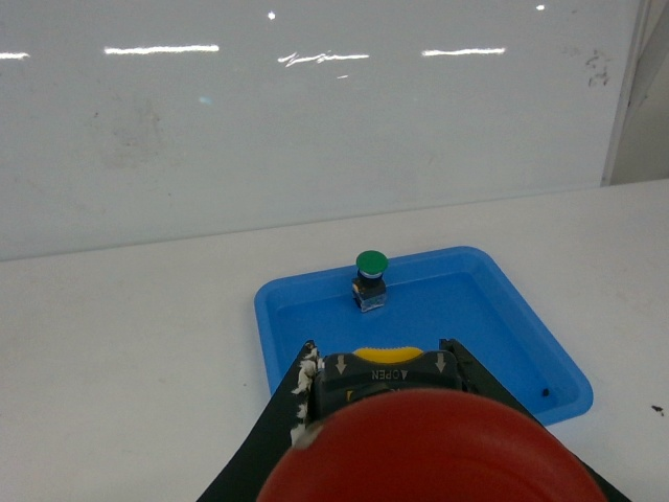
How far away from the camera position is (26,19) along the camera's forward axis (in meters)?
0.503

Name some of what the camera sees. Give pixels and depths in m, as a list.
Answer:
- red button (434, 451): 0.061 m

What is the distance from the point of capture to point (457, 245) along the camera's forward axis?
0.649 meters

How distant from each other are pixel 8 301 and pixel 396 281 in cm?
50.3

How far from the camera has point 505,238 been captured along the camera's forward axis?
2.185ft

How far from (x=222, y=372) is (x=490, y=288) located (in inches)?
14.06

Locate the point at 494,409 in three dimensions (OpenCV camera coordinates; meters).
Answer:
(0.027, 0.026, 0.074)

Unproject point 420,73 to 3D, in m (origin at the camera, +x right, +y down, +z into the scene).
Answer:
(0.116, -0.286, 0.638)

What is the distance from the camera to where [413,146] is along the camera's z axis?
26.98 inches

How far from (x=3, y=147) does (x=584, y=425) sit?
78.2 centimetres

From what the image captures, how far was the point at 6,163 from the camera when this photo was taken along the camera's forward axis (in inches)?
22.15

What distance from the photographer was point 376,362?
0.300 ft

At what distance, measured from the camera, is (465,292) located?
0.573 metres

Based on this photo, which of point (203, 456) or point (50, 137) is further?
point (50, 137)

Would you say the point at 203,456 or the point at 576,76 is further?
the point at 576,76

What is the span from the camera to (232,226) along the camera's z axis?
26.34 inches

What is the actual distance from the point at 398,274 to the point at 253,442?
0.511 m

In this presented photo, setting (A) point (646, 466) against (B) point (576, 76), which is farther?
(B) point (576, 76)
